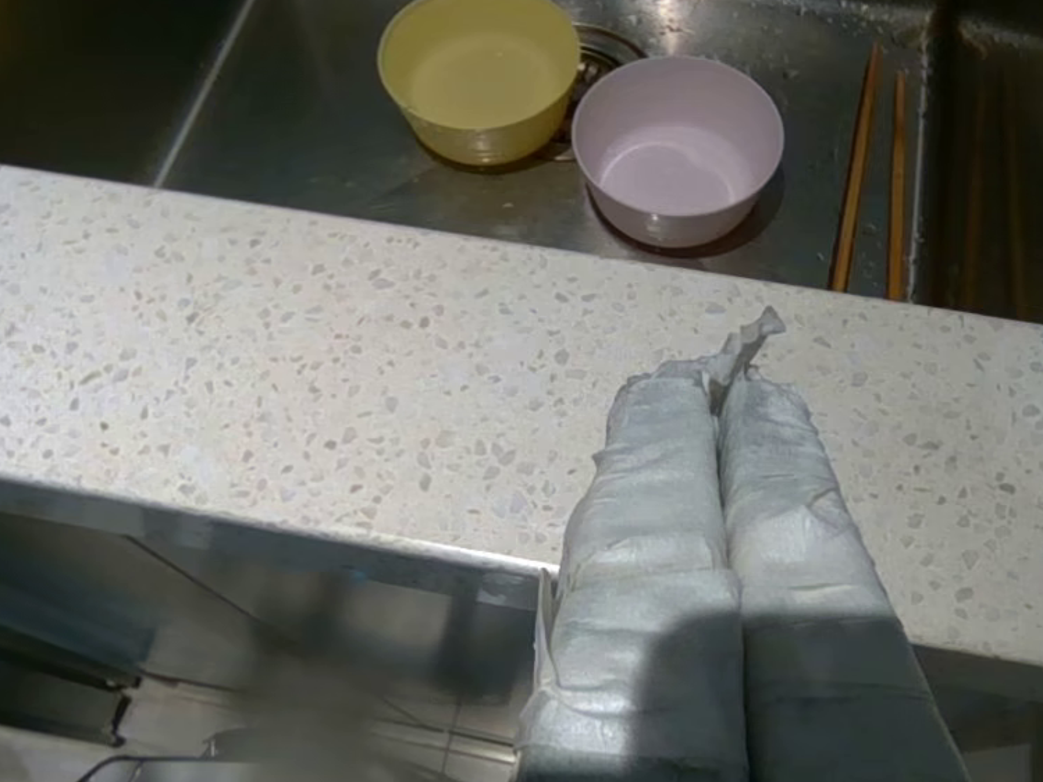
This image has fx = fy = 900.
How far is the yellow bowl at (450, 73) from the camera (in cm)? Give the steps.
Real size: about 11.7 cm
Endpoints: (380, 73), (576, 73)
Size in pixels = 576 - 380 = 196 px
Depth = focal length * real size / size in pixels = 900 * 11.7 / 196 = 53.7 cm
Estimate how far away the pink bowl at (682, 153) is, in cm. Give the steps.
Real size: about 11.8 cm
Endpoints: (586, 94), (756, 198)
Size in pixels = sqrt((756 - 586)^2 + (198 - 94)^2) = 199 px
Depth = focal length * real size / size in pixels = 900 * 11.8 / 199 = 53.4 cm
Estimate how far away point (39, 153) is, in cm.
47.5
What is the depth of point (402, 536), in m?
0.23
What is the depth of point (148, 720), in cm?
102.2
